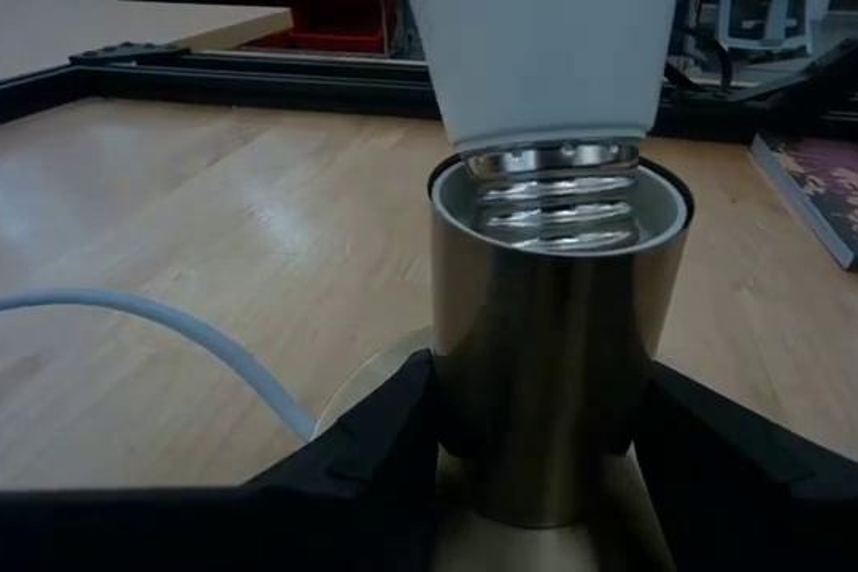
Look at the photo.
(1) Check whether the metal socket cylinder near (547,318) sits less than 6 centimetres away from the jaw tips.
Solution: Yep
